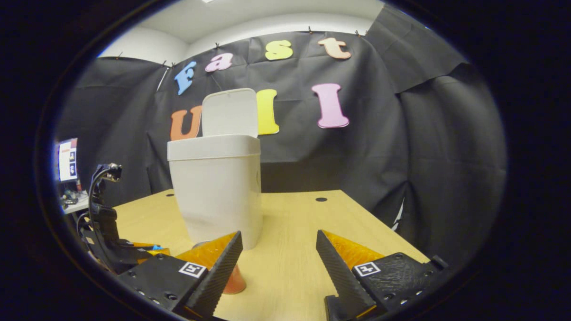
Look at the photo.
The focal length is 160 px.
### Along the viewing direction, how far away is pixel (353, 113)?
It's about 72.3 centimeters away.

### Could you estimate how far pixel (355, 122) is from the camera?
It's roughly 72.8 centimeters from the lens.

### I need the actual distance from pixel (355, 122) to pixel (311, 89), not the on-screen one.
32.2 centimeters or so.

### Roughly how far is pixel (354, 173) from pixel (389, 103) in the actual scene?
approx 51.8 centimeters

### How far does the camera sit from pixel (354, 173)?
It's 75.7 centimeters away.

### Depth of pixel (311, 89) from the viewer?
Maybe 77.9 centimeters.

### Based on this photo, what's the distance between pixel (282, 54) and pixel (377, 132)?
About 83.9 centimeters, straight-line.

